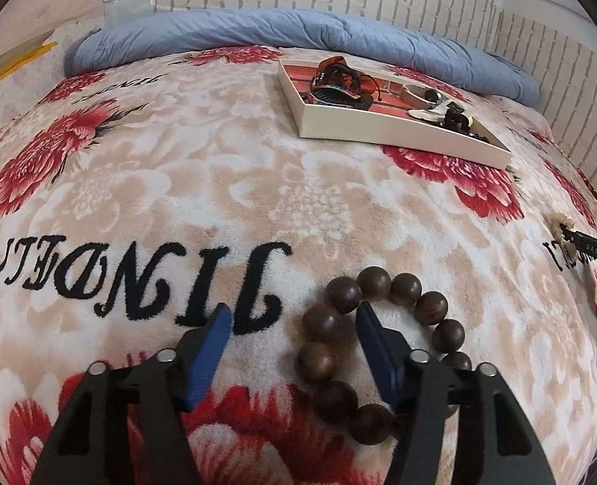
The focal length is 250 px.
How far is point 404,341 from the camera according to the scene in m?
0.083

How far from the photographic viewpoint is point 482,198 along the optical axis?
218 mm

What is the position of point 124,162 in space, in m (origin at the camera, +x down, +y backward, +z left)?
(-0.075, -0.182, 0.161)

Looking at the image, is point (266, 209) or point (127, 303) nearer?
point (127, 303)

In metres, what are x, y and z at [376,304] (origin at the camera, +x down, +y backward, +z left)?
(0.034, -0.131, -0.043)

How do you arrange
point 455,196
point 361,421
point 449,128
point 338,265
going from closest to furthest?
1. point 361,421
2. point 338,265
3. point 455,196
4. point 449,128

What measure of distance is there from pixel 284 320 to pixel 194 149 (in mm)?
168

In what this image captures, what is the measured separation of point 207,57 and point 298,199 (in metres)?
0.578

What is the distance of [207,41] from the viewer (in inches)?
21.12

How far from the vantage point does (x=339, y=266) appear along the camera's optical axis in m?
0.145

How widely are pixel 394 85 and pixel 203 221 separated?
44.8 cm

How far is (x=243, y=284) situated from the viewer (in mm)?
129

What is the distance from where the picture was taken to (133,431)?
69 millimetres

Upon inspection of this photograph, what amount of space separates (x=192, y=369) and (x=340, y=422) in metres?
0.066

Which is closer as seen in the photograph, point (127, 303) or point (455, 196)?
point (127, 303)

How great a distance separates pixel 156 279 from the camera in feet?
0.400

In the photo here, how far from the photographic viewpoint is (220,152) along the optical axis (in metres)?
0.199

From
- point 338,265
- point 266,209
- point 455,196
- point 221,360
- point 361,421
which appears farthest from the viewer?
point 455,196

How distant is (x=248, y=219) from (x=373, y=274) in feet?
0.277

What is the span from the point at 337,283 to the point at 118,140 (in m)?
0.264

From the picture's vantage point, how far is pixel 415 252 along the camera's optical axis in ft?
0.520

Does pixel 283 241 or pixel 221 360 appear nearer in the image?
pixel 221 360

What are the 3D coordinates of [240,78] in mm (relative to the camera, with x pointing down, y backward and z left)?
(-266, -334, 91)
